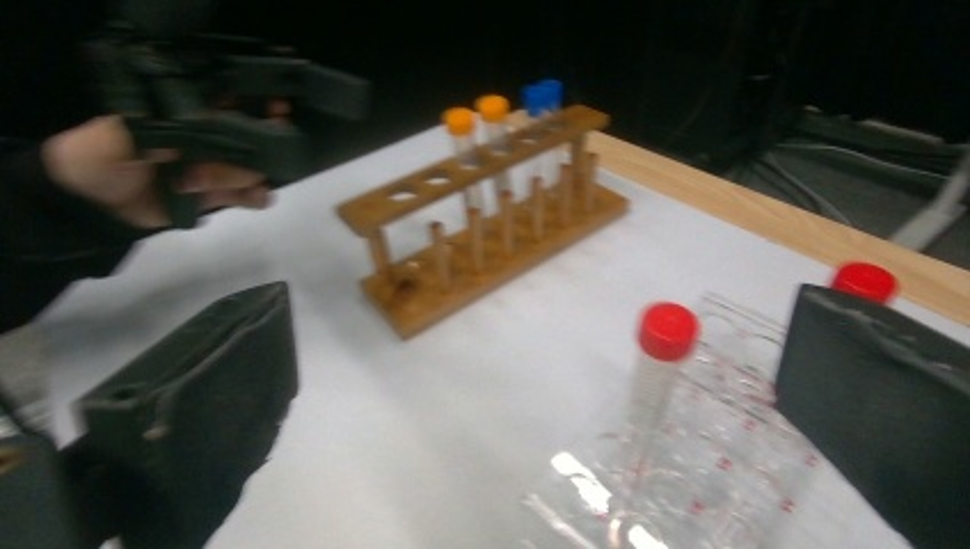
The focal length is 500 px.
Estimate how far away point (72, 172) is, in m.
0.285
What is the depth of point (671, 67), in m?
1.466
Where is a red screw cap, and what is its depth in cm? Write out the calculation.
Pixel: (669, 323)
Edges: (659, 357), (677, 304)
Size in pixels = √((677 - 659)² + (357 - 304)²) = 56 px
Real size ≈ 2.1 cm
Depth = focal length · real size / size in pixels = 500 · 2.1 / 56 = 18.8 cm
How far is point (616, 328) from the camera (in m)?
0.351
